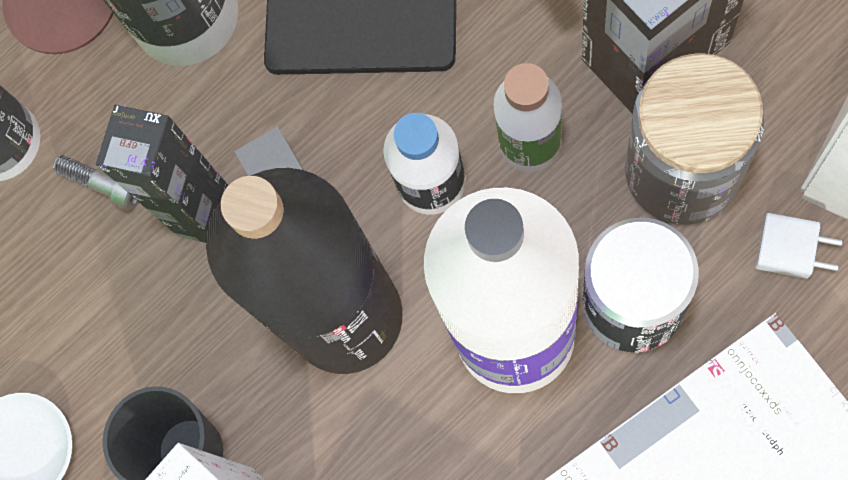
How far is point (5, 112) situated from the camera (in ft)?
3.212

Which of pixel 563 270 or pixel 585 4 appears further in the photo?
pixel 585 4

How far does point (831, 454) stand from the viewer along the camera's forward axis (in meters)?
0.893

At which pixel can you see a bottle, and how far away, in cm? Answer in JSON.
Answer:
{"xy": [425, 163], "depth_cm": 90.7}

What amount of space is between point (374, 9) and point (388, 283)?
249mm

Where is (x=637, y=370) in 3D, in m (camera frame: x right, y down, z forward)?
(0.155, 0.095, 0.951)

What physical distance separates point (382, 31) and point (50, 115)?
0.903 ft

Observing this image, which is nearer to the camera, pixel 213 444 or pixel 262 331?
pixel 213 444

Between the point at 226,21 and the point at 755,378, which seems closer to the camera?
the point at 755,378

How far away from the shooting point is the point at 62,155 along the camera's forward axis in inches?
40.26

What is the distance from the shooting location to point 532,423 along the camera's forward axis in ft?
3.114

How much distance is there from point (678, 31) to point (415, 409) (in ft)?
1.078

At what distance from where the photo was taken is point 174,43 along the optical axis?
3.294ft

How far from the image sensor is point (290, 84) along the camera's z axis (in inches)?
40.70

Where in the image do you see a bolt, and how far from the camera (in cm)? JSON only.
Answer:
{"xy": [94, 181], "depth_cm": 100.9}

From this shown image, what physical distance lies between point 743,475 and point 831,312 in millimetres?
142

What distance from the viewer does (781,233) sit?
37.18 inches

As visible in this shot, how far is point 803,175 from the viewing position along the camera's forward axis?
3.194ft

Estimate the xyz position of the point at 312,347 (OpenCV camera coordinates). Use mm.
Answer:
(-73, 70, 858)
